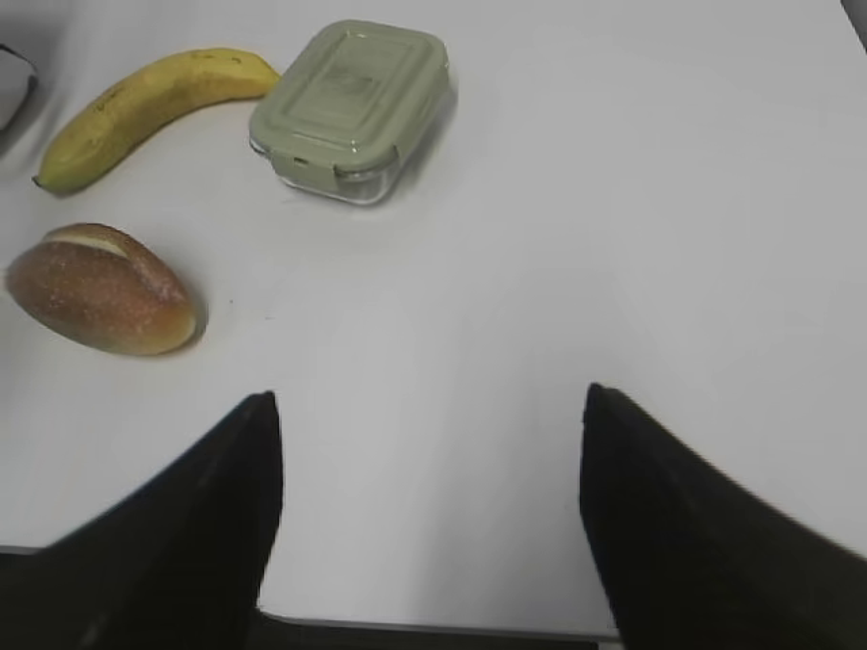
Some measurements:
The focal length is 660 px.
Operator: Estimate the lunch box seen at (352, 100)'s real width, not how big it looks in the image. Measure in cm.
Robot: 11 centimetres
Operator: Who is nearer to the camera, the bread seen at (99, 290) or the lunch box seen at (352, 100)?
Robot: The bread
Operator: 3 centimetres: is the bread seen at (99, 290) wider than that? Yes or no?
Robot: Yes
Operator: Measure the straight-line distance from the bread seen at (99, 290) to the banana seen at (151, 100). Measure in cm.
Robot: 20 centimetres
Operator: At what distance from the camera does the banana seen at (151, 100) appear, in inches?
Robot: 20 inches
